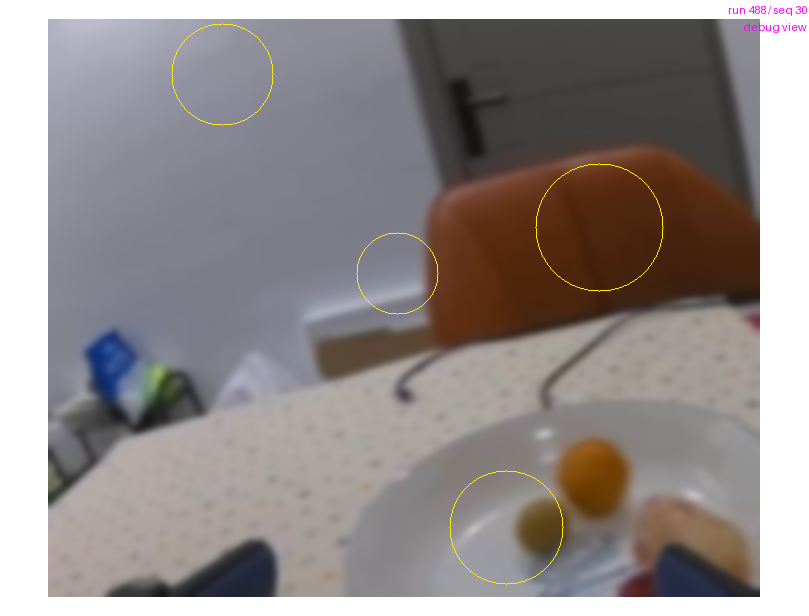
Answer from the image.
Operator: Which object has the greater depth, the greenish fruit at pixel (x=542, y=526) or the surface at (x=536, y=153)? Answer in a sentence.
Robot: In this photo, of the greenish fruit at pixel (x=542, y=526) and the surface at (x=536, y=153), the more distant one is the surface at (x=536, y=153).
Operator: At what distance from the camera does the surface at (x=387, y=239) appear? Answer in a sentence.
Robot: The scene depth at the surface at (x=387, y=239) is 1797 millimeters.
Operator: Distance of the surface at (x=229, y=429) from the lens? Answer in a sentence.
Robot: The camera sees the surface at (x=229, y=429) at a depth of 596 millimeters.
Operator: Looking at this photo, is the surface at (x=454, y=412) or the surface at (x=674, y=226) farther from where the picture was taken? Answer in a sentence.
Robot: Out of the surface at (x=454, y=412) and the surface at (x=674, y=226), the one further from the camera is the surface at (x=674, y=226).
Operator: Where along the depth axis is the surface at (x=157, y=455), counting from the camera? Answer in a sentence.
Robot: The surface at (x=157, y=455) appears at a camera distance of 591 millimeters.
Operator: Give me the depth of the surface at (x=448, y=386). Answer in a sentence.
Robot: The scene depth at the surface at (x=448, y=386) is 532 millimeters.
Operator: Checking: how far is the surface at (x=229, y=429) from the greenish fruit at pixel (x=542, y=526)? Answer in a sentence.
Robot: The 3D distance between the surface at (x=229, y=429) and the greenish fruit at pixel (x=542, y=526) comes to 403 millimeters.
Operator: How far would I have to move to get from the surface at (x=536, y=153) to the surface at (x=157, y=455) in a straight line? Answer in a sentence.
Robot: In the real scene, the surface at (x=536, y=153) and the surface at (x=157, y=455) are separated by 1364 millimeters, point to point.
